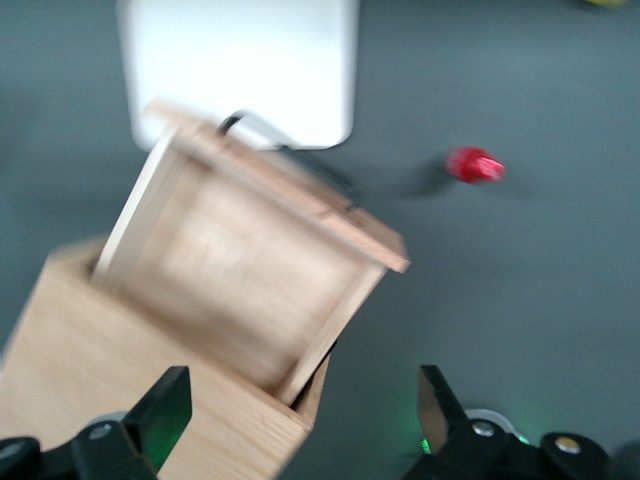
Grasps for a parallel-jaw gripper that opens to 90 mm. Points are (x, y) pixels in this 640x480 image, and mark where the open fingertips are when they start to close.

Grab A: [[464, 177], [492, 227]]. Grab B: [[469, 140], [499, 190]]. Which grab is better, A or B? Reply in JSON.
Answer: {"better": "B", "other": "misses"}

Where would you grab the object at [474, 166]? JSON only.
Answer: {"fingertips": [[468, 144], [494, 189]]}

